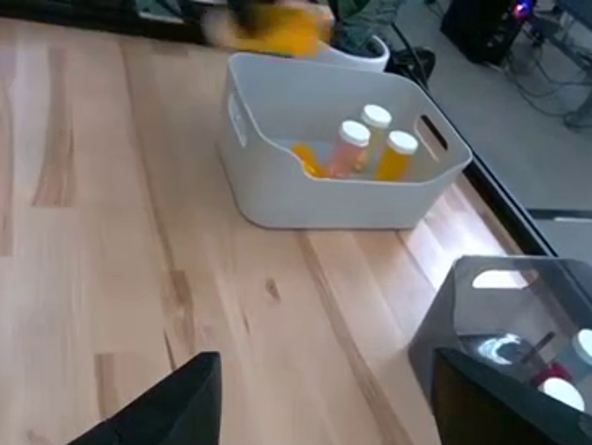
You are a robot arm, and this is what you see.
To reach the white cap near (353, 131), the hand has to go right.
The straight-line distance between the gripper tips and the bottle near (400, 148) is thirty-eight centimetres.
As far as I can tell, the white cap near (353, 131) is forty-five centimetres from the camera.
